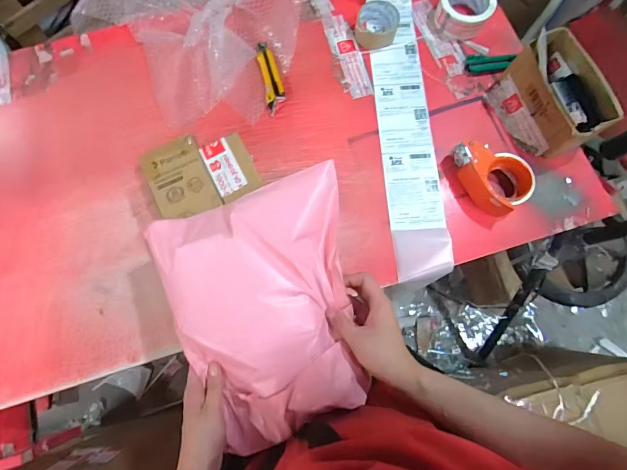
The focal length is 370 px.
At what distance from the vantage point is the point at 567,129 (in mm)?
628

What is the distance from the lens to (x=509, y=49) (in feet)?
2.568

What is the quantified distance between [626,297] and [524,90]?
4.172ft

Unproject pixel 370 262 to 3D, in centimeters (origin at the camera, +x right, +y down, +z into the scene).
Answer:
(10.1, 4.8, 66.9)

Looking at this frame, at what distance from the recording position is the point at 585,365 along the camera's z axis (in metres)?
1.482

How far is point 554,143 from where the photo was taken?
67.1 cm

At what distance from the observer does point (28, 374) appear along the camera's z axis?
2.057ft

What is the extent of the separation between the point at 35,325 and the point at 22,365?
2.56 inches

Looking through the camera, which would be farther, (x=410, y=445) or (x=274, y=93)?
(x=274, y=93)

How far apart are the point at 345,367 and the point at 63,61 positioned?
0.838 metres

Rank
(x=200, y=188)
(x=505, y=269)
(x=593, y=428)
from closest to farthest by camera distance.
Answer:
(x=200, y=188) < (x=593, y=428) < (x=505, y=269)

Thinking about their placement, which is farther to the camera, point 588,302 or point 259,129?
point 588,302

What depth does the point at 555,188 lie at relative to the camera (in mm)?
705

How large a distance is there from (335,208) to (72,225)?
0.502 meters

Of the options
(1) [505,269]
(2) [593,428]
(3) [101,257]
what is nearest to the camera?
(3) [101,257]

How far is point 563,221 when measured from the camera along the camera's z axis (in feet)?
2.272

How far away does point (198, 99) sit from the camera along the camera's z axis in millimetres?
730

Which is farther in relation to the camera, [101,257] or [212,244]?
[101,257]

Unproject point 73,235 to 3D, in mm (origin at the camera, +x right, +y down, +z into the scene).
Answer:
(-442, -1, 676)

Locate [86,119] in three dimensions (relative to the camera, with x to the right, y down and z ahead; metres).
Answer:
(-0.459, -0.234, 0.728)

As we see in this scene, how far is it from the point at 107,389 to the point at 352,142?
1.373 metres

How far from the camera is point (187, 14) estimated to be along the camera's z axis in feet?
2.503

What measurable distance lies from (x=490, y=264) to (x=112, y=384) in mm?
1478
